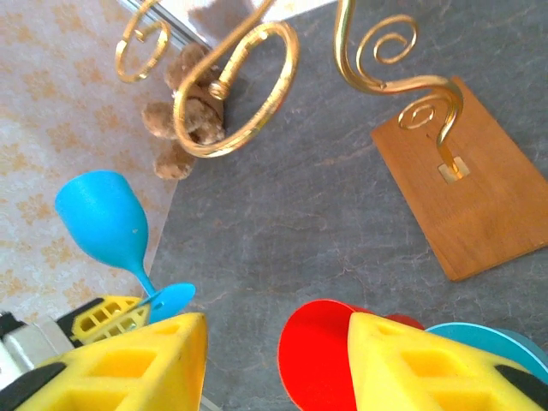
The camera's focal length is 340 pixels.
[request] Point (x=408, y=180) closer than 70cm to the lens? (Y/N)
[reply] Y
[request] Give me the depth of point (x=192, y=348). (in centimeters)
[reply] ~7.9cm
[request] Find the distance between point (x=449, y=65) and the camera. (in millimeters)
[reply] ~426mm
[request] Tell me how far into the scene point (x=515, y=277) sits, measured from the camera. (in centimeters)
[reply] ~32.1cm
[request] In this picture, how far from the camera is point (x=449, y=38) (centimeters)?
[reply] ~43.7cm
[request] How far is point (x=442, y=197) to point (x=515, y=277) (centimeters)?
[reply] ~10.3cm
